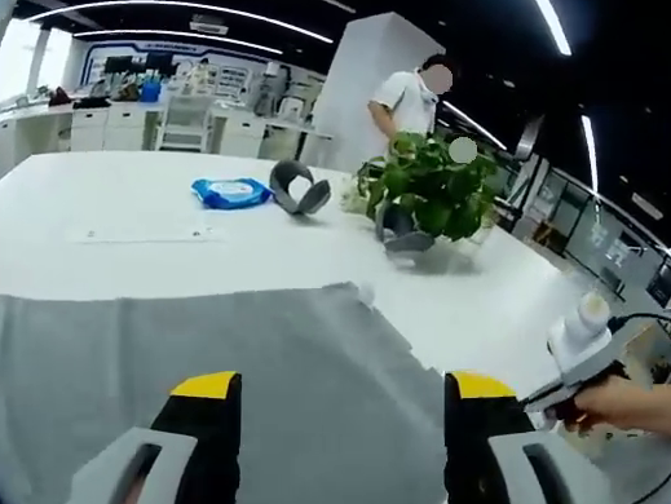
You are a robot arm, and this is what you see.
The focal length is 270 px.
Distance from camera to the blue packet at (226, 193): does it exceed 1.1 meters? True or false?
false

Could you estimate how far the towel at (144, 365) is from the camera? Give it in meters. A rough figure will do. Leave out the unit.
0.21

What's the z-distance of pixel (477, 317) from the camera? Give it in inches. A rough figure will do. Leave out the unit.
19

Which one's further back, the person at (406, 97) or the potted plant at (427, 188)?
person

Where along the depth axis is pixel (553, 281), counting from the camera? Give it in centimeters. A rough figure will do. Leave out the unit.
94

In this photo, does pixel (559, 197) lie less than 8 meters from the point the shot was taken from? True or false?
true

